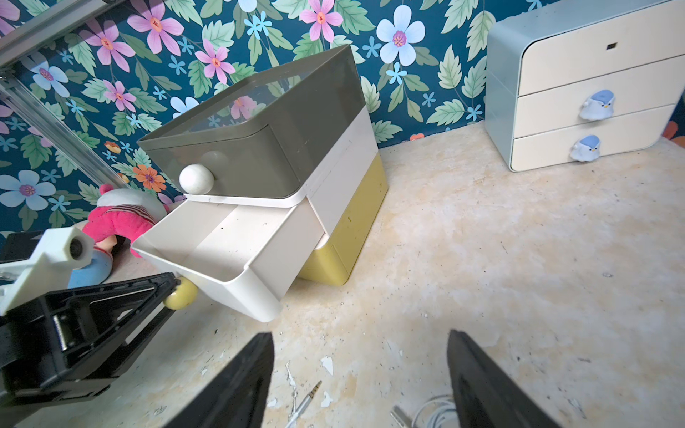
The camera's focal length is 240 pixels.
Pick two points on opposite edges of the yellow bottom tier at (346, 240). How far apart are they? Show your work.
Actual size ≈ 19.2 cm
Edge pixels: (319, 282), (386, 180)
Size in the image = √((386 - 319)² + (282 - 180)²) = 122 px
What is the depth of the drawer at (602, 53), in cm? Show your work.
Actual size ≈ 5.6 cm
Edge pixels: (595, 23), (608, 73)
Size in the image = √((608 - 595)² + (73 - 23)²) = 52 px
Depth = focal length × actual size / size in the image = 240 × 5.6 / 52 = 25.8 cm
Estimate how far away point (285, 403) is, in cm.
23.8
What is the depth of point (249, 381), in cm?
7.7
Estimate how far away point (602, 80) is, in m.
0.278
